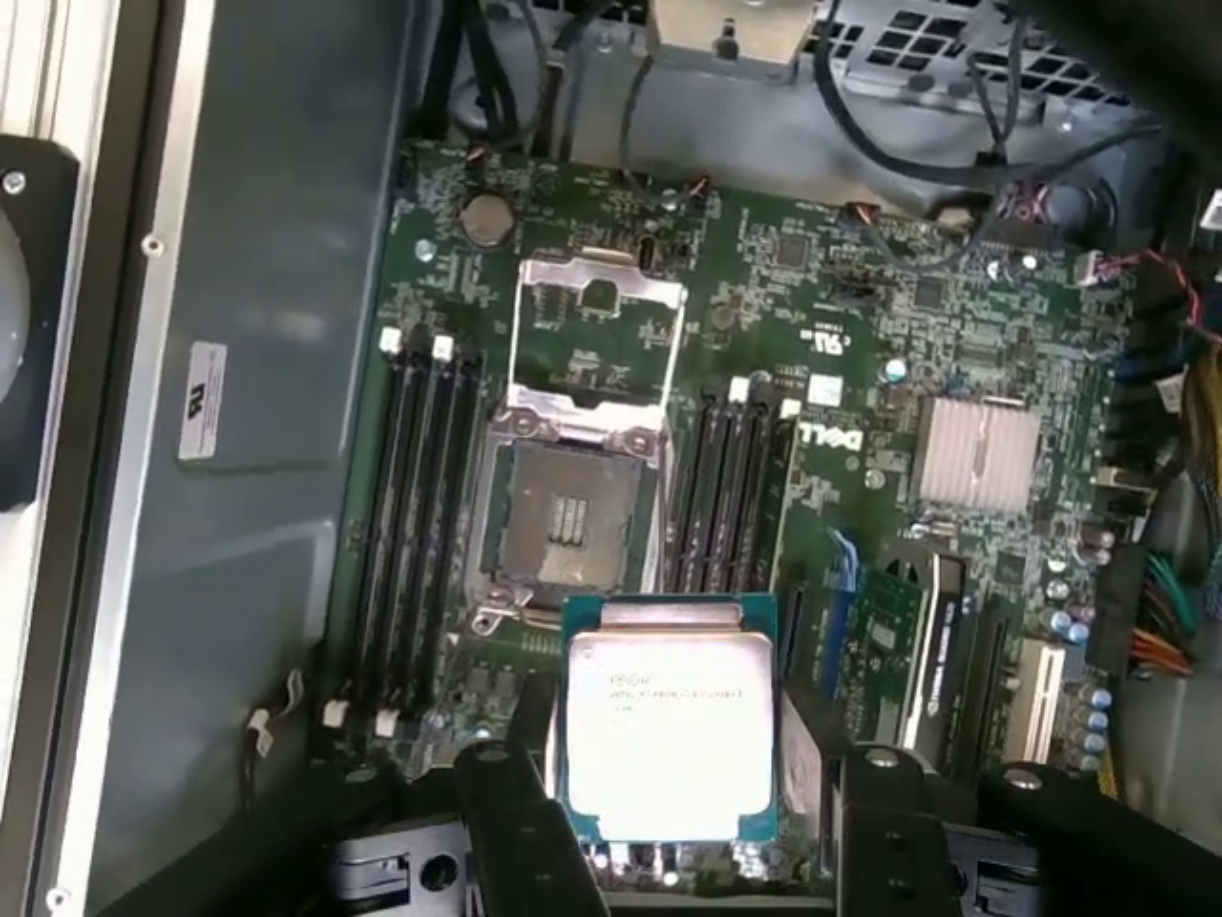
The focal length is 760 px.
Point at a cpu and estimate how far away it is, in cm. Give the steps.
Position in the image: (669, 736)
Edges: (667, 597), (667, 841)
Span in the image = 841 - 597 = 244 px
True span ≈ 4.9 cm
Distance = focal length · true span / span in the image = 760 · 4.9 / 244 = 15.3 cm
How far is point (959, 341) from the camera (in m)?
0.306
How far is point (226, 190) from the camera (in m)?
0.176
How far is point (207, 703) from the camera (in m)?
0.222
